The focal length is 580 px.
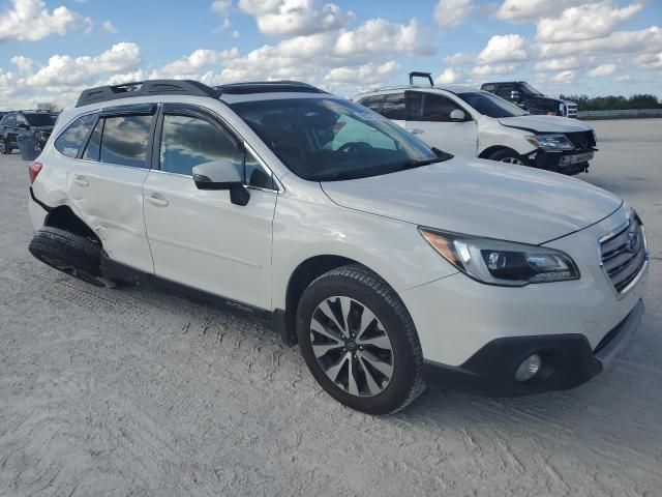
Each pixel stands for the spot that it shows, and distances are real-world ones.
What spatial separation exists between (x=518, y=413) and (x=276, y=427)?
127cm

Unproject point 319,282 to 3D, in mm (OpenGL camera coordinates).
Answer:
(-62, -175, -3004)

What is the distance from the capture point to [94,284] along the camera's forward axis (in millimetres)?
5129

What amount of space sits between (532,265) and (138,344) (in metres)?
2.72

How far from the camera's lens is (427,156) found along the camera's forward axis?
13.1 ft

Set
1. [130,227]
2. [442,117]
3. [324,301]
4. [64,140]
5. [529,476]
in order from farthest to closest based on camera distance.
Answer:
[442,117] → [64,140] → [130,227] → [324,301] → [529,476]

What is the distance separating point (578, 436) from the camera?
2.81m

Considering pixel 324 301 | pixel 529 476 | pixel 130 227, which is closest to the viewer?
pixel 529 476

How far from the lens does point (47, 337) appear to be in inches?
164

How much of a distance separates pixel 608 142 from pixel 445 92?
10677mm

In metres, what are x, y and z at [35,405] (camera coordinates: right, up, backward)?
(-1.65, -0.87, -3.22)

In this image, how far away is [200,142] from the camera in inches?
147

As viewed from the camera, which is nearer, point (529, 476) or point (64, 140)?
point (529, 476)

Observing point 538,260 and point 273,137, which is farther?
point 273,137

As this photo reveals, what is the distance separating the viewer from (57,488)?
2543mm

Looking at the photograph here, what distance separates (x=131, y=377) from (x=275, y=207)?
1400 millimetres

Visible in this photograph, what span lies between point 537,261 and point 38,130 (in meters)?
21.9

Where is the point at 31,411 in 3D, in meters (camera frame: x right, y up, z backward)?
(-1.64, -0.89, -3.16)

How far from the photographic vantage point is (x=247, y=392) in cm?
332

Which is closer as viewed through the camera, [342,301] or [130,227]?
[342,301]

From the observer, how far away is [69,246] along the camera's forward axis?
4.64 m

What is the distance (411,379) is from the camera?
9.09 feet

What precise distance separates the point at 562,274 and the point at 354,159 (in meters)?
1.51
